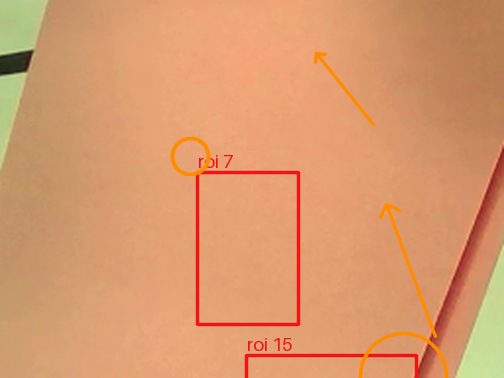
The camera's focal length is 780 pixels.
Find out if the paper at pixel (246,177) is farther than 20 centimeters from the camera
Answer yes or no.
no

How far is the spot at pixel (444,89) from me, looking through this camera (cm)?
The depth is 8.2 centimeters.

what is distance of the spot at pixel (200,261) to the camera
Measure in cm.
I'd estimate 11.1 centimeters.

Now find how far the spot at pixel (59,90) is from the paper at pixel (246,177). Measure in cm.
Estimated: 5.0 centimeters.

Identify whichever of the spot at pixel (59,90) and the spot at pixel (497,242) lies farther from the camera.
The spot at pixel (59,90) lies farther out.

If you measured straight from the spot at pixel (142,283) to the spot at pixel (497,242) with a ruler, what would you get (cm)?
It comes to 6.0 centimeters.

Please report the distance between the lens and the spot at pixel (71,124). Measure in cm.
Roughly 13.6 centimeters from the viewpoint.

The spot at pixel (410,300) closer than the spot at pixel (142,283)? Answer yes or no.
yes

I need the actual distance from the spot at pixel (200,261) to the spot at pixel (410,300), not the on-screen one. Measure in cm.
3.5 centimeters

